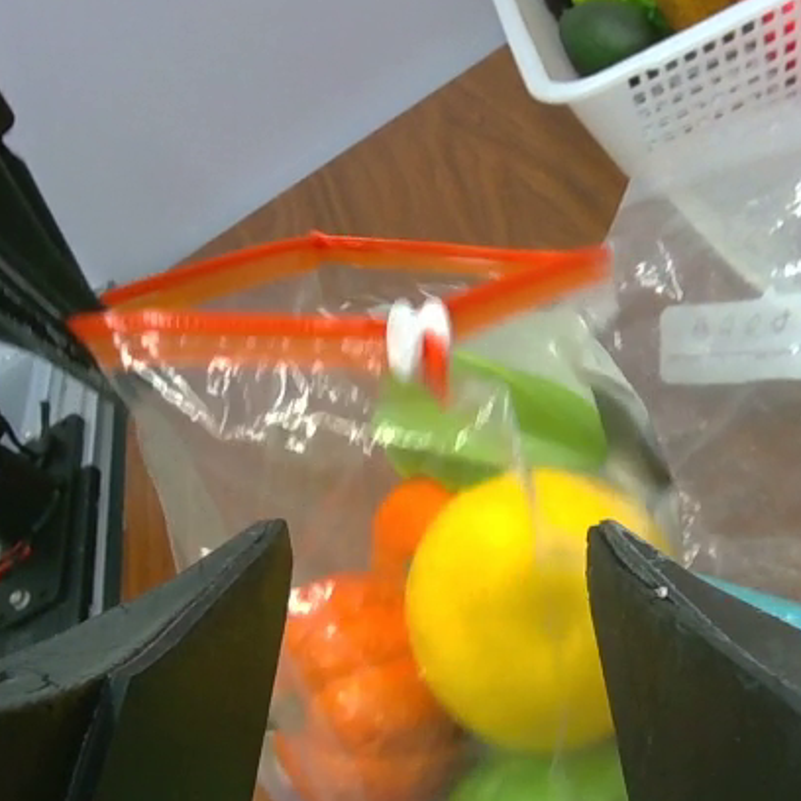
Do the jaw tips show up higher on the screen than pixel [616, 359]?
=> no
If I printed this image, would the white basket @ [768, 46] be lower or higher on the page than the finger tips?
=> higher
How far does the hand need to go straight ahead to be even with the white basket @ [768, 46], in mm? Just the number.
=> 345
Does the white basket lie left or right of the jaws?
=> right
